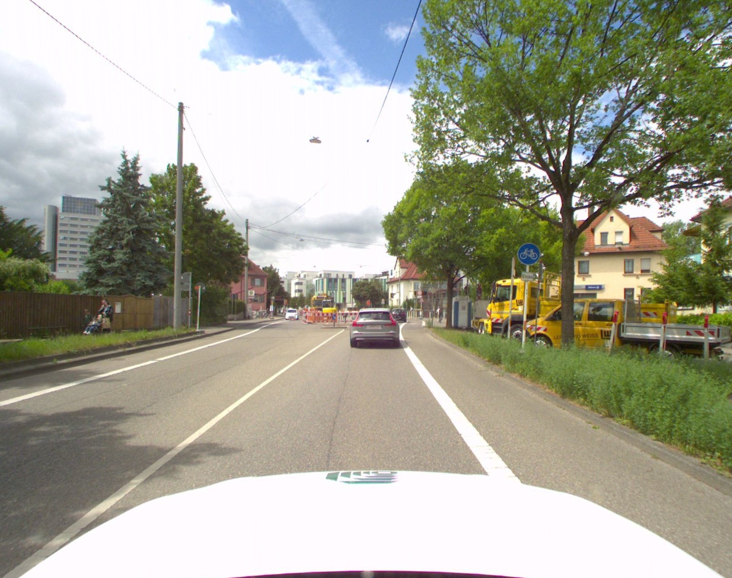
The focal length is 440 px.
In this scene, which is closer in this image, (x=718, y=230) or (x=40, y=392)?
(x=40, y=392)

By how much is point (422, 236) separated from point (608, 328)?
15007 millimetres

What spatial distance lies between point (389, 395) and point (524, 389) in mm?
2467

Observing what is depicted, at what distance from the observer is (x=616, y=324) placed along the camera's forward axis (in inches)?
459

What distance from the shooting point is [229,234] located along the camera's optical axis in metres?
33.6

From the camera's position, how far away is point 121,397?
7.41m

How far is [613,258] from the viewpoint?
1784 inches

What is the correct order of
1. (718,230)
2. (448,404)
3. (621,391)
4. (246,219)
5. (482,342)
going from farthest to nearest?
(246,219), (718,230), (482,342), (448,404), (621,391)

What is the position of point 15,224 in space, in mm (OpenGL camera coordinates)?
(-26871, 4835, -33018)

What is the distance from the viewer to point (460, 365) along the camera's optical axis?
11155mm

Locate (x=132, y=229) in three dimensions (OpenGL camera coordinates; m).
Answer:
(-13.89, 3.43, -25.79)

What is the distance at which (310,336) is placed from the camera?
73.7ft

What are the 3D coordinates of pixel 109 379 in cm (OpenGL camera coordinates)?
(-553, -193, -920)

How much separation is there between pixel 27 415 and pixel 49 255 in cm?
3435

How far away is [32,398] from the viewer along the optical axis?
727 cm

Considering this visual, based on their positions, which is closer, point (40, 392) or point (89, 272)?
point (40, 392)

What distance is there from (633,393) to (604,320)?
875 cm

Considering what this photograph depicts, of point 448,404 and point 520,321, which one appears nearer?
point 448,404

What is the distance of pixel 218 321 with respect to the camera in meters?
36.8

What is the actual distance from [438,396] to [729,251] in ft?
73.6

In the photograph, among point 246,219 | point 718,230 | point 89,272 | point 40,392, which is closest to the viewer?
point 40,392

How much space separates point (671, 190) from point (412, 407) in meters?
9.00

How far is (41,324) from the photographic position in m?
15.7
